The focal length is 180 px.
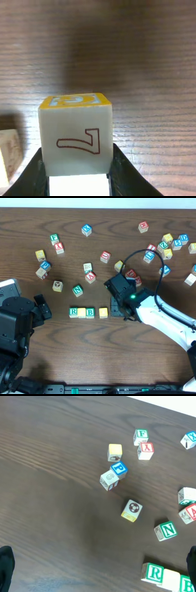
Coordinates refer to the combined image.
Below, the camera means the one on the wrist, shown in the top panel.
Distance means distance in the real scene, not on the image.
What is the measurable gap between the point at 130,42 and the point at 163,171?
10.4cm

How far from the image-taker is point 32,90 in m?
0.129

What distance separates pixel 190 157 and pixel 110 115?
102 mm

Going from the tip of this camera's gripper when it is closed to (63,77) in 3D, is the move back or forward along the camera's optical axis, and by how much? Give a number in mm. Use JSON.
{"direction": "forward", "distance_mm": 35}

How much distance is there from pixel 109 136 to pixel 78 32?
7.9 centimetres

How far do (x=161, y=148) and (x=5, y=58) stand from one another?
5.41 inches

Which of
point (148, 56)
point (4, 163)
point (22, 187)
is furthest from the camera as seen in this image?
point (148, 56)

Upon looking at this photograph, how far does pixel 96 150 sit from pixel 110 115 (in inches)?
0.68

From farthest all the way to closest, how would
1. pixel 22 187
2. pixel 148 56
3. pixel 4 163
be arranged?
pixel 148 56
pixel 4 163
pixel 22 187

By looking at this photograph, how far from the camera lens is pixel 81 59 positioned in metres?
0.128

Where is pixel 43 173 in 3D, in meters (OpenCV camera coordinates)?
(-0.024, 0.034, 0.077)

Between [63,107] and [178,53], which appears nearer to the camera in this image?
[63,107]

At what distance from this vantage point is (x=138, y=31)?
12.7 centimetres

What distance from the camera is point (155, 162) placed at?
0.481ft

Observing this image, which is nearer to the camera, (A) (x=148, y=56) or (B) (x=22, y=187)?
(B) (x=22, y=187)

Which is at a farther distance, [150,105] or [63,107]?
[150,105]

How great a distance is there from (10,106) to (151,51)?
0.369 feet

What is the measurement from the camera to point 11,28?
0.120 meters

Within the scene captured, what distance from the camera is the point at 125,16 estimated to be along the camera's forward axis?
0.407 ft

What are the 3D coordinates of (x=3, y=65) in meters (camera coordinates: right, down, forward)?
(-0.071, -0.025, 0.124)

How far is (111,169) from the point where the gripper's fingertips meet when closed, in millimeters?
24

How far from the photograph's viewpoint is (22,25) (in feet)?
0.393

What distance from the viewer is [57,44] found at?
124mm

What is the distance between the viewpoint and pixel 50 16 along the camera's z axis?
120 mm

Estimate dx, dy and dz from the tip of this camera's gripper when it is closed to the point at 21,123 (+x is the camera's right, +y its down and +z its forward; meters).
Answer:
(-0.047, -0.014, 0.040)

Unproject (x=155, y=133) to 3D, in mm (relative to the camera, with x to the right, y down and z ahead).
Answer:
(43, 27, 142)

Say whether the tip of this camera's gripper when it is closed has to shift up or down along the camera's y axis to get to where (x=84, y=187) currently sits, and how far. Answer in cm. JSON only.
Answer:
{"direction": "down", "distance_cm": 4.1}
